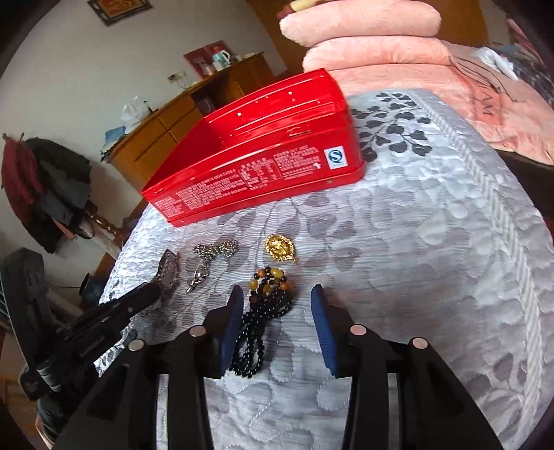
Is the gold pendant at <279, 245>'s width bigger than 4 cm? no
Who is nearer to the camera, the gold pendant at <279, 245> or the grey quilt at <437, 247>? grey quilt
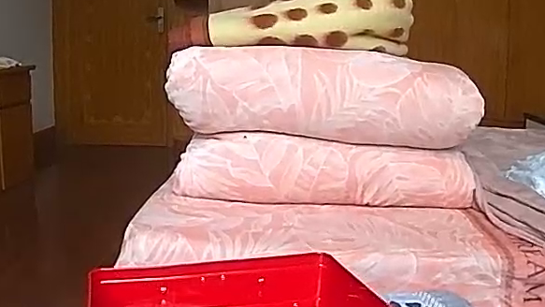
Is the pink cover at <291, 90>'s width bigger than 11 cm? yes
